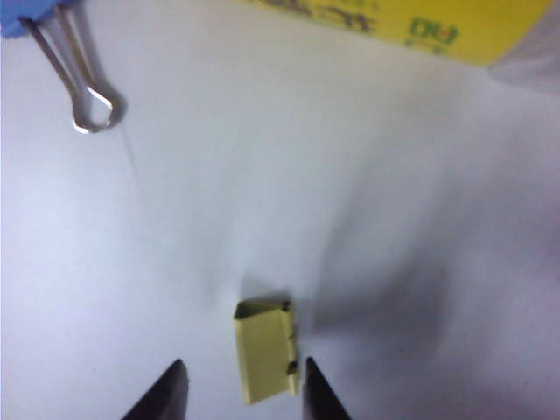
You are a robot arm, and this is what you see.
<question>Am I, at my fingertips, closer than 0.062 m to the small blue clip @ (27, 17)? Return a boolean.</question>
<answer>false</answer>
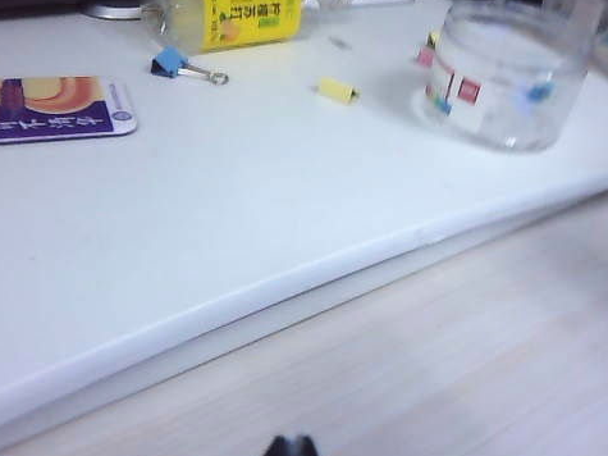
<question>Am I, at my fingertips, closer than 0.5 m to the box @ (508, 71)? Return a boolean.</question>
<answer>true</answer>
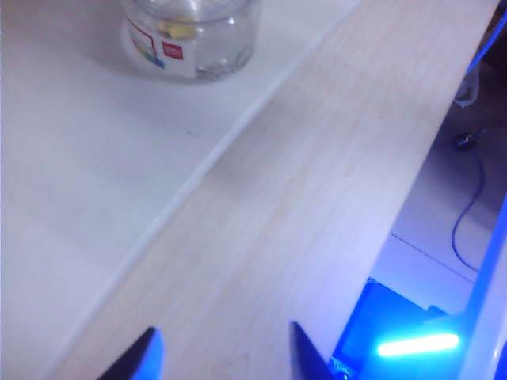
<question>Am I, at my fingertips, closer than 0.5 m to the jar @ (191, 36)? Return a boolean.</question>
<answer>true</answer>
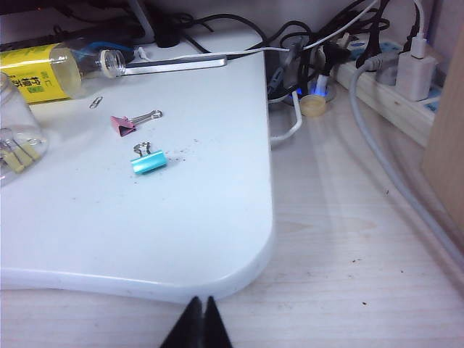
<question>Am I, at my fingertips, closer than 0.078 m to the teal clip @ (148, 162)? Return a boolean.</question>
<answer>false</answer>
